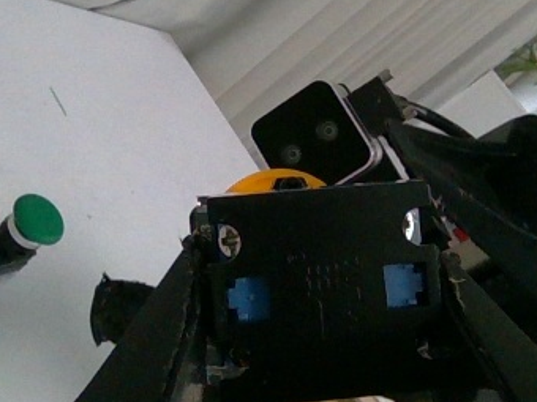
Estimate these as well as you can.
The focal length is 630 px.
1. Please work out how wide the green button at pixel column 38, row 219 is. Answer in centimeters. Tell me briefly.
Approximately 3.7 centimeters.
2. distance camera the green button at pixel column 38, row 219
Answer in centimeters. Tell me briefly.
Roughly 41.0 centimeters.
